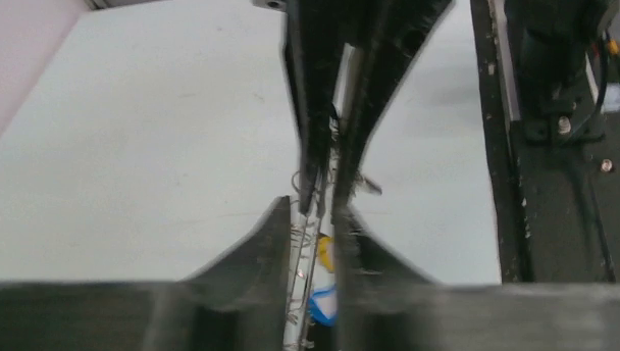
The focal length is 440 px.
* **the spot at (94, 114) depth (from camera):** 649mm
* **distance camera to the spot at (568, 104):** 436mm
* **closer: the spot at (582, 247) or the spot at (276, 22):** the spot at (582, 247)
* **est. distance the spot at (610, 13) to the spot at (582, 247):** 205mm
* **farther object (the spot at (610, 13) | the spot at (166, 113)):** the spot at (166, 113)
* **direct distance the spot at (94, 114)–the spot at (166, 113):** 126mm
